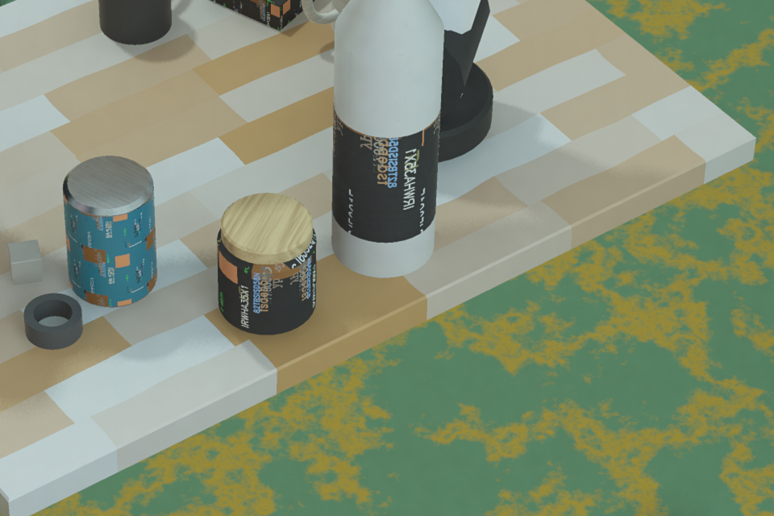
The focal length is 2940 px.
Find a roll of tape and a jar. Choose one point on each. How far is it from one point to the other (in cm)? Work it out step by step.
Roll of tape: pixel (56, 333), depth ≈ 239.7 cm
Jar: pixel (267, 264), depth ≈ 236.9 cm
Gap in the image plane ≈ 18.2 cm
Depth gap = 239.7 − 236.9 = 2.8 cm
Distance = √(gap in the image plane² + depth gap²) = √(18.2² + 2.8²) = 18.4 cm
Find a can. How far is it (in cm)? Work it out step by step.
Location: (110, 230)
Opposite edges: (106, 155), (113, 306)
Apparent size = √((113 − 106)² + (306 − 155)²) = 151 px
Real size ≈ 12.6 cm
Depth = focal length × real size / apparent size = 2940 × 12.6 / 151 = 245.3 cm
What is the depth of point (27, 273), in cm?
245.8
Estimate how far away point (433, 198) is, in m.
2.458
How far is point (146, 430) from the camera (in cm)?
234.4
